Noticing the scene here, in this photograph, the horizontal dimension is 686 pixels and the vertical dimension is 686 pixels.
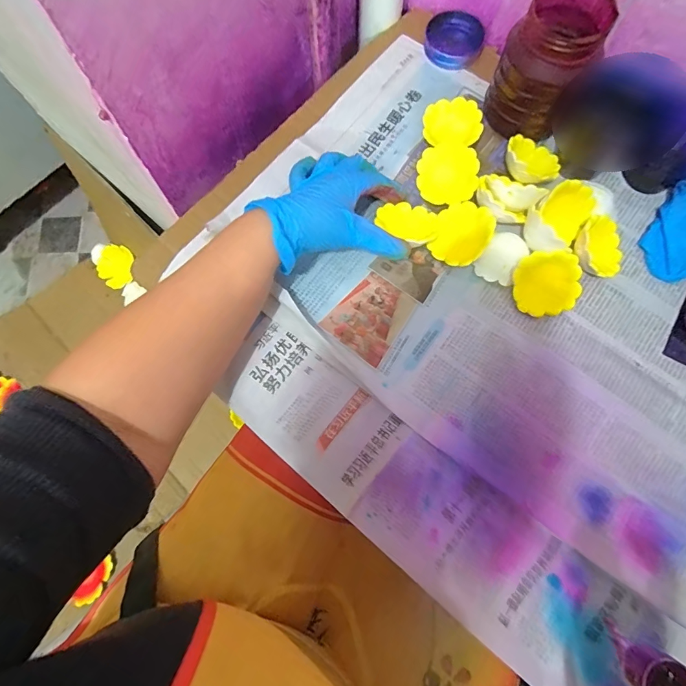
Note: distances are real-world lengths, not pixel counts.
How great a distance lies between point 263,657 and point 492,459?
0.725 ft

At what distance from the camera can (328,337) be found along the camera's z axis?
0.370 m

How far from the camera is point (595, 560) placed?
32.4cm

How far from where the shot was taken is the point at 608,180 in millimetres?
413

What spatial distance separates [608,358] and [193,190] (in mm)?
474

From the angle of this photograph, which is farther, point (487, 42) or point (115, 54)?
point (487, 42)

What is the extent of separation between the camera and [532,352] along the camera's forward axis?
1.190 ft

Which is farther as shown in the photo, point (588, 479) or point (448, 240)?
point (448, 240)

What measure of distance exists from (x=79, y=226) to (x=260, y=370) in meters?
0.915

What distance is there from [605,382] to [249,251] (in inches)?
12.62

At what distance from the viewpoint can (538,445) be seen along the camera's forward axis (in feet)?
1.136

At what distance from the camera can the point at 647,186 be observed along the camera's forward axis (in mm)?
403

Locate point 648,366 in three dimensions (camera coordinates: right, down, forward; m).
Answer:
(0.275, 0.021, 0.366)

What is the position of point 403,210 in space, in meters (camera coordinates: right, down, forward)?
(0.059, -0.129, 0.396)

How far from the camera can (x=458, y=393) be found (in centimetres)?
35.8

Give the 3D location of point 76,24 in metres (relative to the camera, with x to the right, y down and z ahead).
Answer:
(-0.191, -0.228, 0.291)

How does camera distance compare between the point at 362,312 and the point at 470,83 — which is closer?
the point at 362,312

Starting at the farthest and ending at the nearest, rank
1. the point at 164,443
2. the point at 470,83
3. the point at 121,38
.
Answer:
the point at 470,83
the point at 121,38
the point at 164,443

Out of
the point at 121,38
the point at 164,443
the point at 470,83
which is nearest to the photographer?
the point at 164,443

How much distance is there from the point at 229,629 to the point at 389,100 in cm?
49.5

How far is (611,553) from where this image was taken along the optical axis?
0.326 m

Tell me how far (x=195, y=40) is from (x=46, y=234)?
0.907 m

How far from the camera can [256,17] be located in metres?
0.398
